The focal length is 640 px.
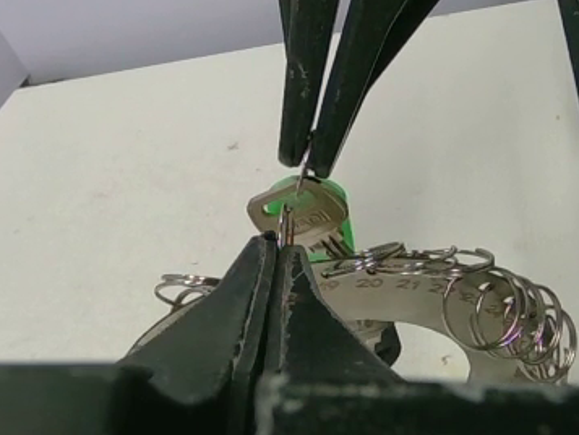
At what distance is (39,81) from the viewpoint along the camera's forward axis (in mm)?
934

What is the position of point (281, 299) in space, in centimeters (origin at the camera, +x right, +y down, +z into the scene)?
(-0.1, 1.3, 10.6)

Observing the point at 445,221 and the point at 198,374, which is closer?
the point at 198,374

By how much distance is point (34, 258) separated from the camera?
23.70 inches

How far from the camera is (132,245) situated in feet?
1.87

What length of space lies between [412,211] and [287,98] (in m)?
0.36

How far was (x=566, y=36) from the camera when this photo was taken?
592 millimetres

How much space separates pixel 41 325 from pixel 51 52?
0.49m

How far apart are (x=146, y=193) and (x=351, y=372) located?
0.56m

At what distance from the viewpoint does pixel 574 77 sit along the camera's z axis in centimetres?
55.0

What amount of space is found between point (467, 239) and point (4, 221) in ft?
1.53

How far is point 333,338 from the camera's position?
3.54 inches

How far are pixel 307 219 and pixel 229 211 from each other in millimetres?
405

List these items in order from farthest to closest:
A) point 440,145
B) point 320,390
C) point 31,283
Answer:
1. point 31,283
2. point 440,145
3. point 320,390

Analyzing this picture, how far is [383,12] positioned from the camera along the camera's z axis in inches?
5.33

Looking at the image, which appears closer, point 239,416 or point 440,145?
point 239,416

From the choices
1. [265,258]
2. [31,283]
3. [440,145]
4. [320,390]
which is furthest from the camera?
[31,283]

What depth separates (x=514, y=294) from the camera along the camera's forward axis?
0.556 feet

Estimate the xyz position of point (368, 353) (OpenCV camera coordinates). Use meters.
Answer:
(0.011, 0.018, 0.085)

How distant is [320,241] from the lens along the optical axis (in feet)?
0.54

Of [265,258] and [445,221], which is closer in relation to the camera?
[265,258]

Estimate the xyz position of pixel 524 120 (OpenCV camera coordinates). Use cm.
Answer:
(19.7, -8.1, 52.8)

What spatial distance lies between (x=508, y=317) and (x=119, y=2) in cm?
75.7
